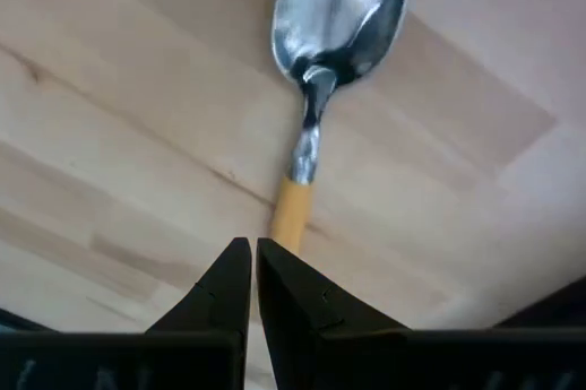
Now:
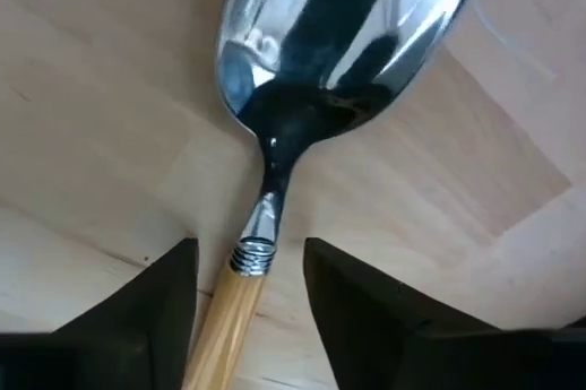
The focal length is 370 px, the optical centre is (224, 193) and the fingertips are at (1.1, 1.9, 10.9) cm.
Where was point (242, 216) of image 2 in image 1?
[293, 144]
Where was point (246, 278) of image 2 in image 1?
[298, 186]
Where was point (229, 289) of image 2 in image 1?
[287, 196]
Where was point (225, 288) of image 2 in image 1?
[285, 196]
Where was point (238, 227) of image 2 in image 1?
[292, 155]
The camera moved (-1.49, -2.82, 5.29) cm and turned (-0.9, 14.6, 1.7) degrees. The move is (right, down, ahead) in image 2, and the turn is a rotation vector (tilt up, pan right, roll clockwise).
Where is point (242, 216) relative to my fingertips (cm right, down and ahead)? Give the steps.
Same point in image 1: (293, 144)
Lens distortion: small
With the camera's turn undone = (293, 144) rotated by (0.9, -14.6, -1.7) degrees = (196, 138)
Shift in y = 138 - 216 = -78 px
Pixels from centre = 138 - 193 = -55 px
Depth = (focal length * move down - pixels from centre * move ahead) / shift = (370 * (-2.82) - (-55) * 5.29) / (-78) = (-1043.4 - (-290.95)) / (-78) = -752.45 / (-78) = 9.6 cm
Right of the camera = (x - centre x) * depth / focal length = (242 - 224) * 9.6 / 370 = 0.5 cm
Down from the camera = (y - centre y) * depth / focal length = (216 - 193) * 9.6 / 370 = 0.6 cm
From the fingertips = (right, down, depth) - fingertips = (0.5, 0.6, 9.6) - (1.1, 1.9, 10.9) = (-0.6, -1.3, -1.3) cm
If I closed now, would that point be between the fingertips? maybe
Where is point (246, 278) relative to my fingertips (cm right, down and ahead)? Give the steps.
Same point in image 1: (298, 186)
Lens distortion: small
With the camera's turn undone = (298, 186) rotated by (0.9, -14.6, -1.7) degrees = (202, 180)
Shift in y = 180 - 278 = -98 px
Pixels from centre = 180 - 193 = -13 px
Depth = (focal length * move down - pixels from centre * move ahead) / shift = (370 * (-2.82) - (-13) * 5.29) / (-98) = (-1043.4 - (-68.77)) / (-98) = -974.63 / (-98) = 9.9 cm
Right of the camera = (x - centre x) * depth / focal length = (246 - 224) * 9.9 / 370 = 0.6 cm
Down from the camera = (y - centre y) * depth / focal length = (278 - 193) * 9.9 / 370 = 2.3 cm
From the fingertips = (right, down, depth) - fingertips = (0.6, 2.3, 9.9) - (1.1, 1.9, 10.9) = (-0.5, 0.4, -1.0) cm
If I closed now, would that point be between the fingertips? yes
